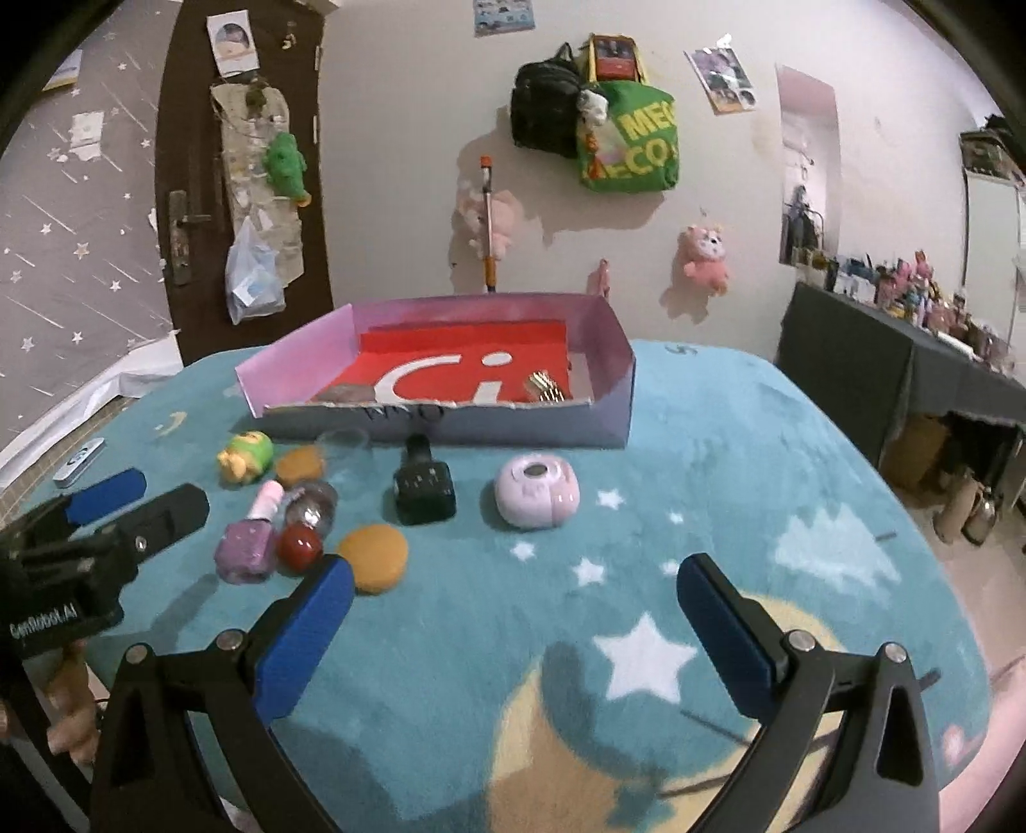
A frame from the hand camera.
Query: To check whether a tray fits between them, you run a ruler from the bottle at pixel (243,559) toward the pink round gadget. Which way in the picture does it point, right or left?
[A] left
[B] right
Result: B
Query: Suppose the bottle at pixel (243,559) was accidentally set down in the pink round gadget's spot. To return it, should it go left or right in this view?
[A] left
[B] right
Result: A
